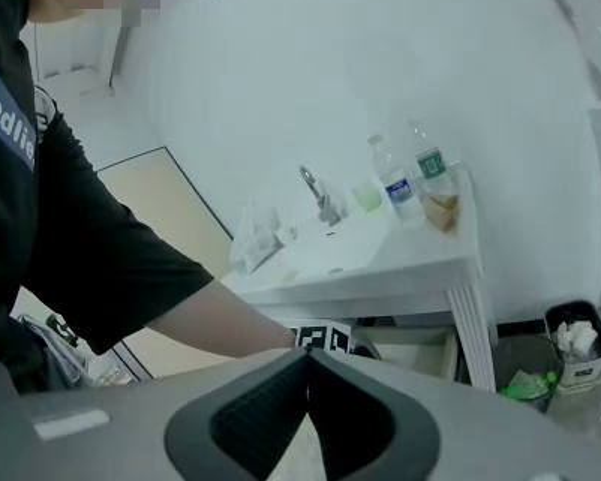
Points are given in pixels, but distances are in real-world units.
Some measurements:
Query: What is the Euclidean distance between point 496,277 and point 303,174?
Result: 82 cm
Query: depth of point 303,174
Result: 79 cm
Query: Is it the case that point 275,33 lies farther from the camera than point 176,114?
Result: no
